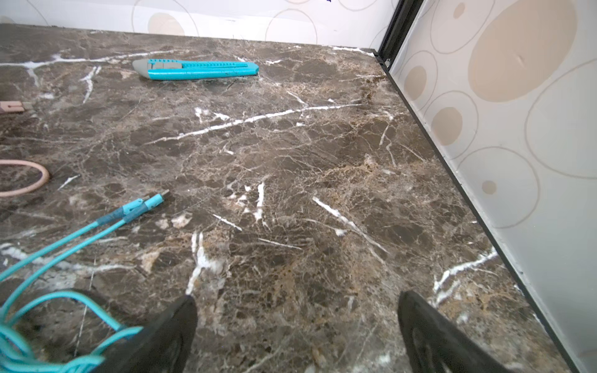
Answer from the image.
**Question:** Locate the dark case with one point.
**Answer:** No dark case in view.

**Question:** Any idea how far point column 256, row 30 is from point column 148, row 32? I need it in inches.
**Answer:** 7.3

**Question:** Which one's further back, point column 387, row 102 or point column 87, row 261?
**Answer:** point column 387, row 102

